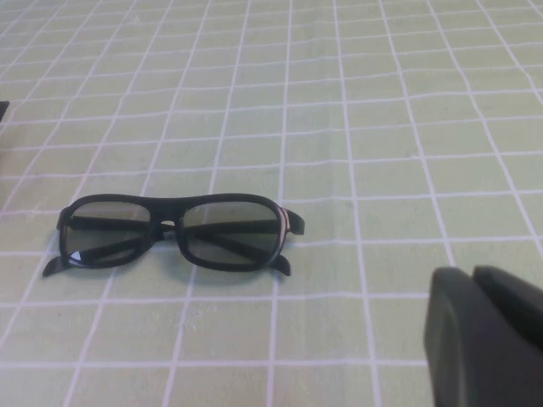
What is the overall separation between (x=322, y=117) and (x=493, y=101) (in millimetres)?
131

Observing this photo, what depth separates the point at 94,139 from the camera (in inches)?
17.58

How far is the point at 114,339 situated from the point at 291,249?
0.113 m

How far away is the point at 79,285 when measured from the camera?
12.67 inches

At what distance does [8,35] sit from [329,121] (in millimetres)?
443

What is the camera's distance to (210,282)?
0.312m

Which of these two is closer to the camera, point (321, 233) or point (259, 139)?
point (321, 233)

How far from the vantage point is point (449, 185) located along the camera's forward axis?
354 millimetres

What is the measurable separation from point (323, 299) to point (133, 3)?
0.525 meters

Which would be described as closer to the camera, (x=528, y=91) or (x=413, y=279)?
(x=413, y=279)

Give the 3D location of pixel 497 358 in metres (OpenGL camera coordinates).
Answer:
(0.033, -0.023, -0.079)

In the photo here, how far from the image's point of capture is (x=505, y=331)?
0.288ft

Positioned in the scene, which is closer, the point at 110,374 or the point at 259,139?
the point at 110,374

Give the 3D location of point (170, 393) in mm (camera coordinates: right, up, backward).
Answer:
(-49, -92, -262)

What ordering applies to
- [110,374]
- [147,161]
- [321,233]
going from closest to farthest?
1. [110,374]
2. [321,233]
3. [147,161]

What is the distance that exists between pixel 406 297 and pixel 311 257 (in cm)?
6.0

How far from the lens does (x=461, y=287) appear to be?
104 millimetres

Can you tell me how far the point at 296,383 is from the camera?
258 mm

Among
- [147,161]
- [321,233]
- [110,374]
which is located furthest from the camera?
[147,161]

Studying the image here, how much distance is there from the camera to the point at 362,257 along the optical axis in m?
0.315

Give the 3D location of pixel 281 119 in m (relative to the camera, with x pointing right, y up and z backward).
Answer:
(0.008, 0.068, -0.438)

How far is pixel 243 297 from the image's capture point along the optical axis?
0.988 feet

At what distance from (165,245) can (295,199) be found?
0.090 metres
